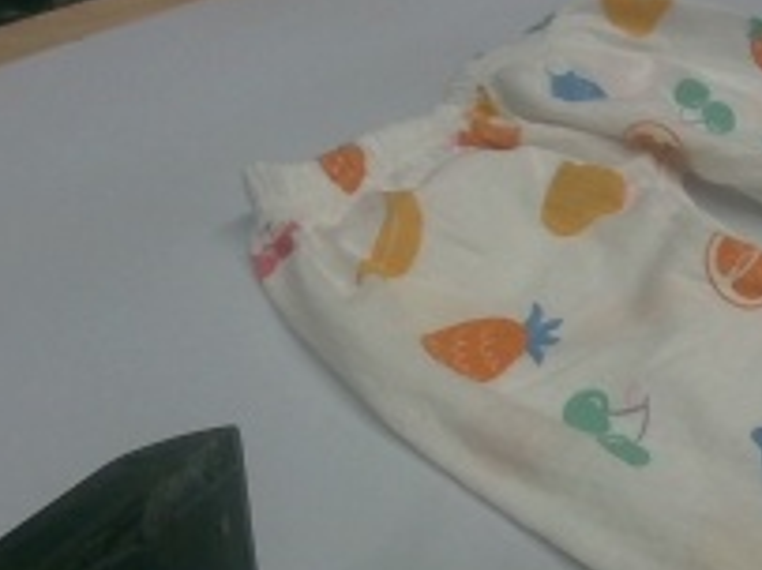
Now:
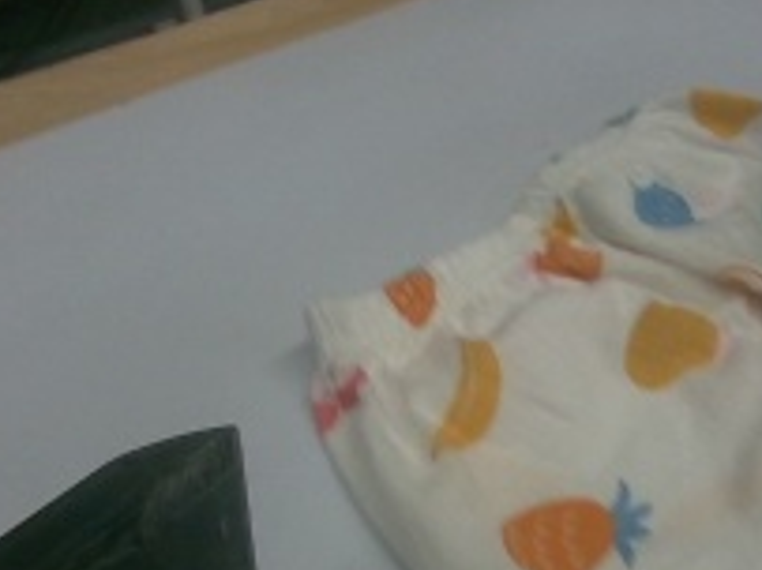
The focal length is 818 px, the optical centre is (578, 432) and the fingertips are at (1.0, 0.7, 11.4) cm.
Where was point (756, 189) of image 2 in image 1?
[667, 77]
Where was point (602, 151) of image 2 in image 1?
[521, 48]
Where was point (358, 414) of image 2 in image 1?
[292, 257]
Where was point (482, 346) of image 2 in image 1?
[405, 196]
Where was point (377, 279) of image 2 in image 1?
[311, 153]
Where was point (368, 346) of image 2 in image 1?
[302, 206]
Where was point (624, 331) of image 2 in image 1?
[541, 190]
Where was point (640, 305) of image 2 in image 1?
[554, 167]
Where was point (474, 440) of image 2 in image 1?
[399, 273]
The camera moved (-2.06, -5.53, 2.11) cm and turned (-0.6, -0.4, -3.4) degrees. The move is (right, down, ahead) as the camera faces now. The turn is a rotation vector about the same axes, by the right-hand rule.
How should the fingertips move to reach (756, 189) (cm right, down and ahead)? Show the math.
Same point in image 1: (667, 77)
Lens distortion: small
With the camera's turn undone = (667, 77) rotated by (0.6, 0.4, 3.4) degrees = (694, 73)
Parallax in y = 73 - 189 = -116 px
Pixels from centre = 73 - 432 = -359 px
Depth = (focal length * move down - pixels from centre * move ahead) / parallax = (818 * (-5.53) - (-359) * 2.11) / (-116) = (-4523.54 - (-757.49)) / (-116) = -3766.05 / (-116) = 32.5 cm
Right of the camera = (x - centre x) * depth / focal length = (756 - 578) * 32.5 / 818 = 7.1 cm
Down from the camera = (y - centre y) * depth / focal length = (189 - 432) * 32.5 / 818 = -9.7 cm
From the fingertips = (right, down, depth) - fingertips = (7.1, -9.7, 32.5) - (1.0, 0.7, 11.4) = (6.1, -10.4, 21.1) cm
Between the fingers? no
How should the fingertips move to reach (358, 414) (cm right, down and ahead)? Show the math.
Same point in image 1: (292, 257)
Lens distortion: small
With the camera's turn undone = (292, 257) rotated by (0.6, 0.4, 3.4) degrees = (309, 232)
Parallax in y = 232 - 414 = -182 px
Pixels from centre = 232 - 432 = -200 px
Depth = (focal length * move down - pixels from centre * move ahead) / parallax = (818 * (-5.53) - (-200) * 2.11) / (-182) = (-4523.54 - (-422)) / (-182) = -4101.54 / (-182) = 22.5 cm
Right of the camera = (x - centre x) * depth / focal length = (358 - 578) * 22.5 / 818 = -6.1 cm
Down from the camera = (y - centre y) * depth / focal length = (414 - 432) * 22.5 / 818 = -0.5 cm
From the fingertips = (right, down, depth) - fingertips = (-6.1, -0.5, 22.5) - (1.0, 0.7, 11.4) = (-7.1, -1.2, 11.1) cm
Between the fingers? no
